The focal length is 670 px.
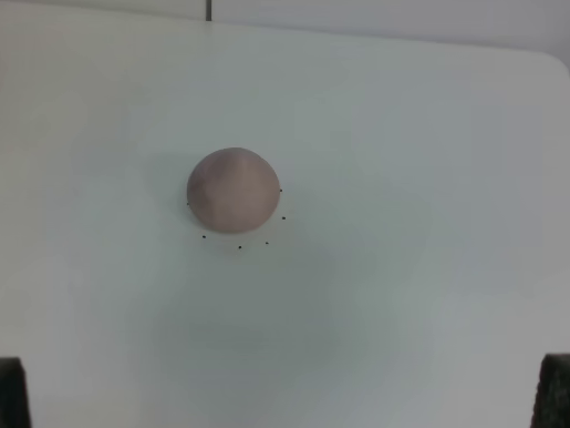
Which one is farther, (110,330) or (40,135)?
(40,135)

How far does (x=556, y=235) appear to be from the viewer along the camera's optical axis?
532 mm

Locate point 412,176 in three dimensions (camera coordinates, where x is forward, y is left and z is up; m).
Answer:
(0.567, -0.106, 0.031)

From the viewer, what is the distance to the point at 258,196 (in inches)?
19.00

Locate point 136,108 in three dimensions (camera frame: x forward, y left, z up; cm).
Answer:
(60.3, 13.3, 9.5)

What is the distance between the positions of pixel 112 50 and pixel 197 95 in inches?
4.34

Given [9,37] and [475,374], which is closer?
[475,374]

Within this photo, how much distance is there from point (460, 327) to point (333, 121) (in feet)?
0.751

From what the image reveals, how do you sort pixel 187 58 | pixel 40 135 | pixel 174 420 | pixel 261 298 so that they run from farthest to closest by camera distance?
pixel 187 58 → pixel 40 135 → pixel 261 298 → pixel 174 420

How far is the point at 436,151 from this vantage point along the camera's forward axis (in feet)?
1.940

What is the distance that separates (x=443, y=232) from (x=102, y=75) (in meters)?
0.344

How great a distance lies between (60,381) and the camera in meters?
0.415

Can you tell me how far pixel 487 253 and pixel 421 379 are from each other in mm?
127

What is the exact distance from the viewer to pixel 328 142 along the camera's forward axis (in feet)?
1.934

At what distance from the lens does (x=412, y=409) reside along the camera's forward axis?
16.57 inches

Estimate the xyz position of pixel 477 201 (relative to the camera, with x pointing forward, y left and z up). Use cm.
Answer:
(55.3, -15.5, 1.0)

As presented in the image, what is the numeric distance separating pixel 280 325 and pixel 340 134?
210mm

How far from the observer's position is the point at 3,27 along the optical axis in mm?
675

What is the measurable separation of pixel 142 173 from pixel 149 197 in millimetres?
29

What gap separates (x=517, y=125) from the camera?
624mm

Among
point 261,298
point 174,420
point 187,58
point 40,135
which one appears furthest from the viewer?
point 187,58

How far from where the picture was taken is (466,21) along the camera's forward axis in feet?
2.328

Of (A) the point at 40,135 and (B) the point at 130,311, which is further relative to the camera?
(A) the point at 40,135
